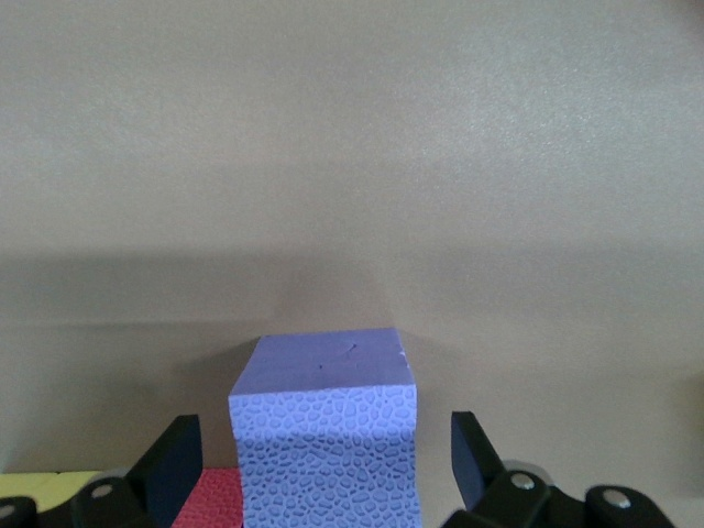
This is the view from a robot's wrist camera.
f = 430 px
Along the viewing direction, how far away is the purple block @ (325, 439)? Answer in cm. Number only.
13.1
